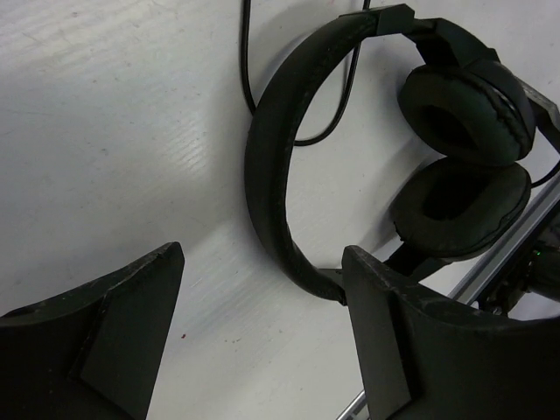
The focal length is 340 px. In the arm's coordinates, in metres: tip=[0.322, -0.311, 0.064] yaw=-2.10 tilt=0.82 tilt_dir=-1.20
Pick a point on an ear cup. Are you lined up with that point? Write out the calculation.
Ear cup: at (456, 206)
Where the gripper would land if lowered straight down: (217, 225)
Gap right in the picture ≈ 0.152 m
Gap up in the picture ≈ 0.000 m
Picture right, in the arm's axes = (cos(yaw), sin(yaw)) = (cos(-2.10), sin(-2.10)) = (-0.505, -0.863)
Picture up, in the arm's axes = (-sin(yaw), cos(yaw)) = (0.863, -0.505)
Move = gap right * picture right + gap up * picture up = 0.152 * (-0.505, -0.863) + 0.000 * (0.863, -0.505) = (-0.077, -0.131) m
New position = tip + move = (0.322, -0.311) + (-0.077, -0.131) = (0.245, -0.442) m
Length of the move = sqrt((-0.077)^2 + (-0.131)^2) = 0.152 m
Lined up (within 0.02 m)? 0.152 >= 0.02, so no
